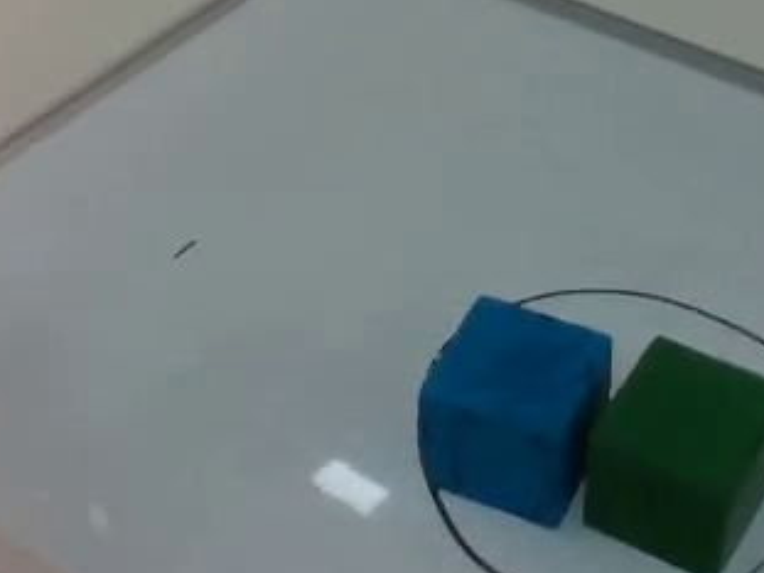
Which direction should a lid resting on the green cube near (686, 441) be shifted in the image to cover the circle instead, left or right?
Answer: left
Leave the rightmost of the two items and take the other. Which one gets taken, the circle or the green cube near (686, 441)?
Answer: the circle
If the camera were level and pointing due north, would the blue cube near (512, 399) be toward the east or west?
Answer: east
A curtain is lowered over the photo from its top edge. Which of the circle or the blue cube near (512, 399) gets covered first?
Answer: the blue cube
